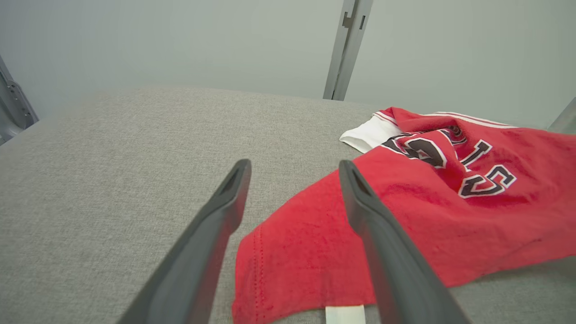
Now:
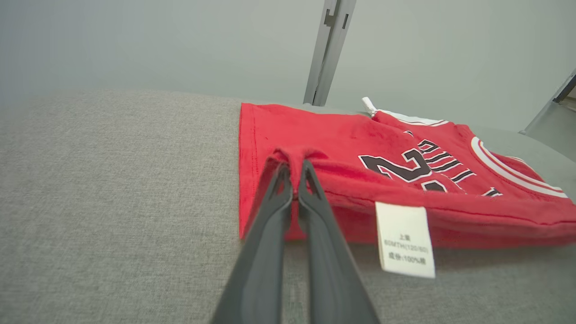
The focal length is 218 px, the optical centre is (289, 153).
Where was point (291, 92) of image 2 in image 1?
[312, 90]
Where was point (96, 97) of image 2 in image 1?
[150, 92]
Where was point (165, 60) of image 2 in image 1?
[199, 63]
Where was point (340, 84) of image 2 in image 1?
[357, 83]
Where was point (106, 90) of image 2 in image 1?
[157, 87]
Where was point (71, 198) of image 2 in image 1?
[146, 161]
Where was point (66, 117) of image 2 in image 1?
[130, 106]
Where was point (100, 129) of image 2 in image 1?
[158, 115]
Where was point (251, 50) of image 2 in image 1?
[275, 52]
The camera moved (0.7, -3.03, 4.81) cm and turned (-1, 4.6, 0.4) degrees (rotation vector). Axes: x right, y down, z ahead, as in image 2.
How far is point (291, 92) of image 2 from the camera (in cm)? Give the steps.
In image 1: (312, 90)
Lens distortion: small
Without the rotation = (312, 90) rotated by (1, -4.6, -0.4) degrees = (294, 86)
Disparity in y = 86 - 92 = -6 px, too small to triangulate
Depth: about 66.0 cm
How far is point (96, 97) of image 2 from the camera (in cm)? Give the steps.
In image 1: (150, 92)
Lens distortion: too large to triangulate
Depth: about 29.6 cm
